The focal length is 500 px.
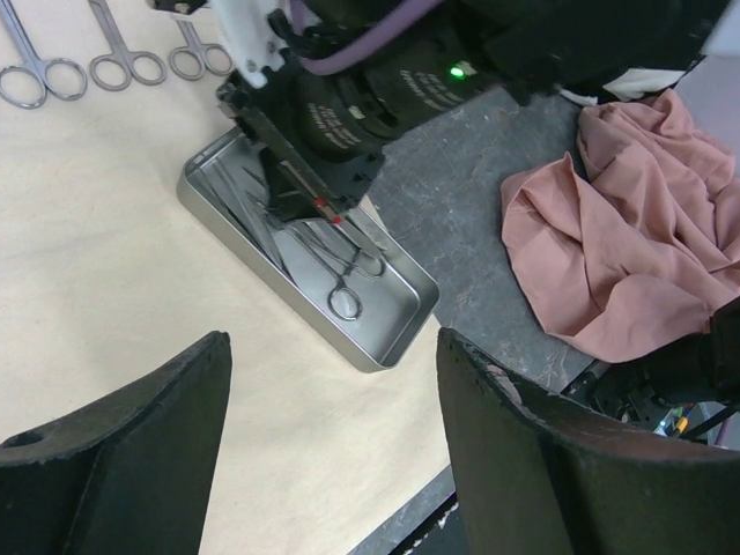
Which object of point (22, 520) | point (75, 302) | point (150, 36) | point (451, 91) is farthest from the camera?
point (150, 36)

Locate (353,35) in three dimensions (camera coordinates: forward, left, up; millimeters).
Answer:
(211, 7, 103)

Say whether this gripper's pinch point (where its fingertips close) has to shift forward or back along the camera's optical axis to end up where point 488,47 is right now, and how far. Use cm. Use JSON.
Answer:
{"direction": "forward", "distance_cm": 3.3}

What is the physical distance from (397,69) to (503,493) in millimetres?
179

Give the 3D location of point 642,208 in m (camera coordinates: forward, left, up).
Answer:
(0.538, -0.283, 0.072)

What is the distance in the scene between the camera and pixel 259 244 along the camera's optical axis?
1.177ft

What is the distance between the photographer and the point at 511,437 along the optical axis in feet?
0.286

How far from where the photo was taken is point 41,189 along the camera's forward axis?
298 millimetres

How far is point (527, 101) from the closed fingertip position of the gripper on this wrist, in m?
0.127

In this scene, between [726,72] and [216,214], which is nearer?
[216,214]

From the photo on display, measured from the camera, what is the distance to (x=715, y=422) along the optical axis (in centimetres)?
50.9

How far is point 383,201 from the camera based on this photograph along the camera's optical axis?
432mm

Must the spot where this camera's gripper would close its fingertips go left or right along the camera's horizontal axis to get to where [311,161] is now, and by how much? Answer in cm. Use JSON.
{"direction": "left", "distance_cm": 2.1}

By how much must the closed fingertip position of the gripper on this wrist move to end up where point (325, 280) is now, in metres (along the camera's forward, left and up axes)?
(0.230, 0.023, 0.017)

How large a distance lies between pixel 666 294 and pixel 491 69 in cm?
38.3

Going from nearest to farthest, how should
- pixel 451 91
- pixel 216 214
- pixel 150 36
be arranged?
pixel 451 91
pixel 216 214
pixel 150 36

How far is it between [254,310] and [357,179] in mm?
119

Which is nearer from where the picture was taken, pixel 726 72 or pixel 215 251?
pixel 215 251

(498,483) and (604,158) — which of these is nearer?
(498,483)

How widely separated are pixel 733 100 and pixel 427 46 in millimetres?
633

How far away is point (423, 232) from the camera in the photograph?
0.443 meters

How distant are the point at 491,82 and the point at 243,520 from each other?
0.278m

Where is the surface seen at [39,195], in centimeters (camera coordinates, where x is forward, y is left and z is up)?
(29.6, 20.5, 5.1)

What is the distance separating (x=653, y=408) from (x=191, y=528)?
1.671ft

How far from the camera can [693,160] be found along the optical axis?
0.594 meters

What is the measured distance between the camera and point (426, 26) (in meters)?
0.200

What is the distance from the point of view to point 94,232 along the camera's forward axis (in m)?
0.305
